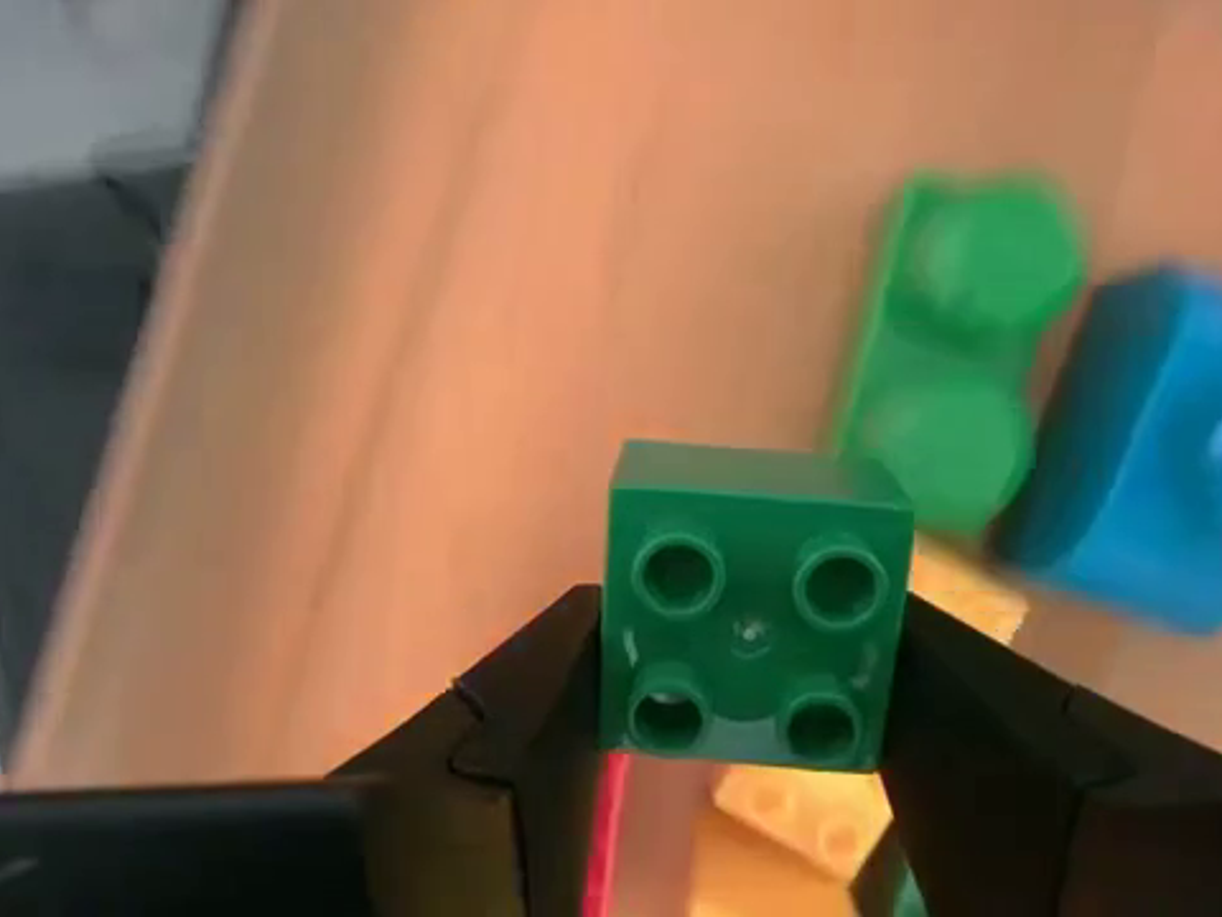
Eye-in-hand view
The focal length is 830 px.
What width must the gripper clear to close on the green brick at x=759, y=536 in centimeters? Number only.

3.0

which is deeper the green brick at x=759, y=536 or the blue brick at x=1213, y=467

blue brick

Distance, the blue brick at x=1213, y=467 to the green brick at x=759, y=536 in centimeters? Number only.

8.3

